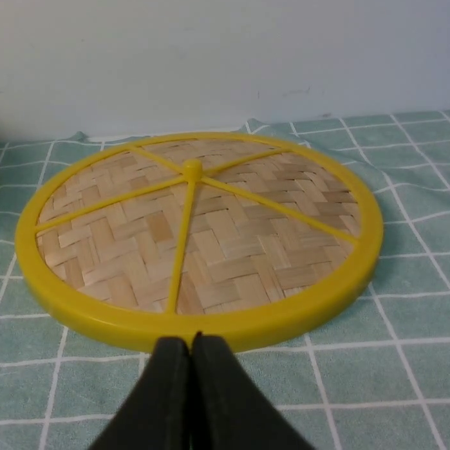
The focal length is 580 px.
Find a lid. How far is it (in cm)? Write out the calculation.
Position in the image: (194, 225)
Endpoints: (34, 234), (379, 215)
Apparent size = √((379 - 34)² + (234 - 215)²) = 346 px
Real size ≈ 23.5 cm
Distance from the camera = focal length × real size / apparent size = 580 × 23.5 / 346 = 39.4 cm
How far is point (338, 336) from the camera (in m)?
0.33
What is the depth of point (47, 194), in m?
0.45
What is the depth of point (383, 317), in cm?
33.6
